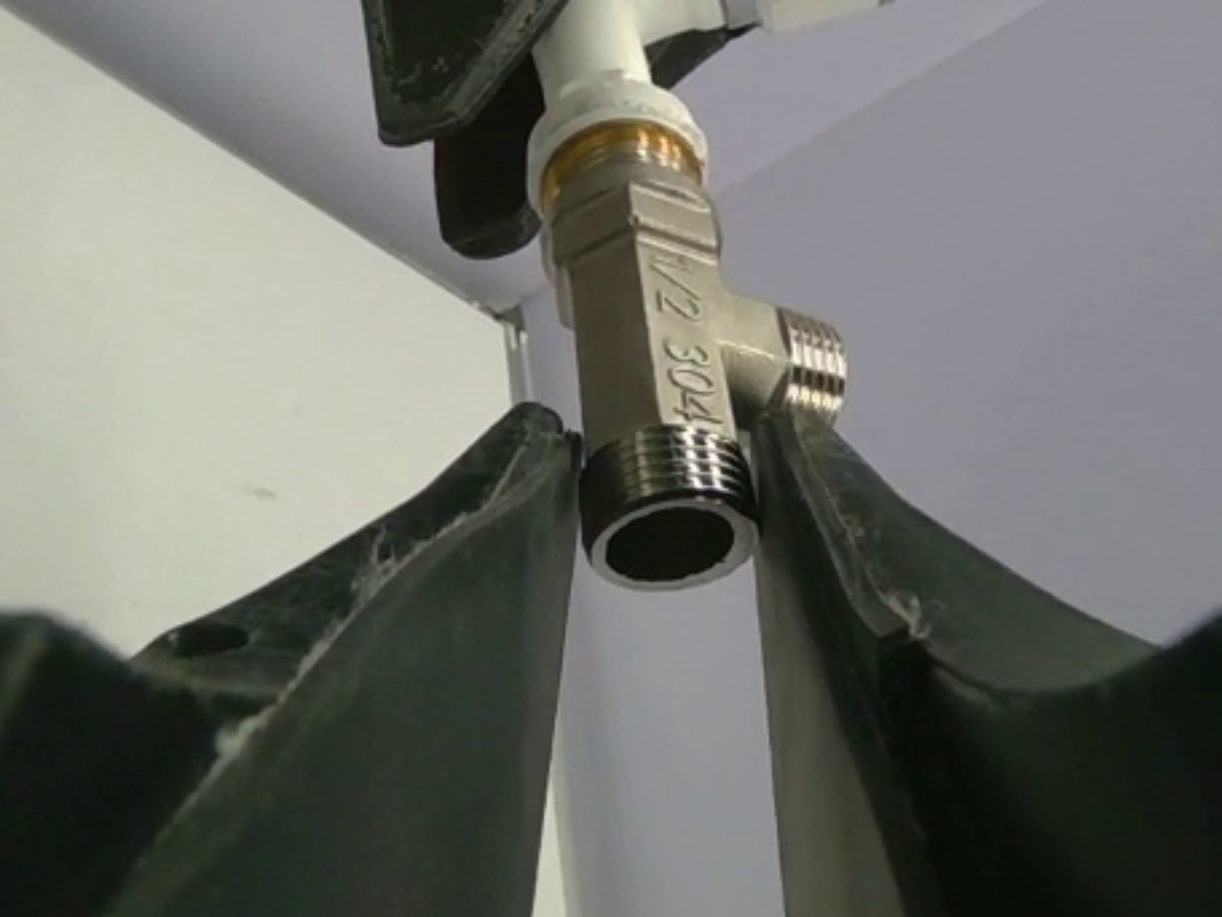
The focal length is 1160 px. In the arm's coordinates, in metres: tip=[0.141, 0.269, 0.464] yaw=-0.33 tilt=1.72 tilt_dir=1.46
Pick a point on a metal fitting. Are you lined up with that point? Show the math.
Metal fitting: pixel (700, 357)
Where the gripper would land, going straight down: (660, 434)
Gap right in the picture: about -0.004 m
Gap up in the picture: about 0.004 m
Picture right, in the arm's axes = (cos(yaw), sin(yaw)) = (cos(-0.33), sin(-0.33)) = (0.946, -0.324)
Picture up, in the arm's axes = (-sin(yaw), cos(yaw)) = (0.324, 0.946)
Move = gap right * picture right + gap up * picture up = -0.004 * (0.946, -0.324) + 0.004 * (0.324, 0.946) = (-0.002, 0.005) m
New position = tip + move = (0.141, 0.269) + (-0.002, 0.005) = (0.139, 0.274) m
Length of the move = sqrt((-0.002)^2 + 0.005^2) = 0.005 m
Lined up (within 0.02 m)? 0.005 < 0.02, so yes
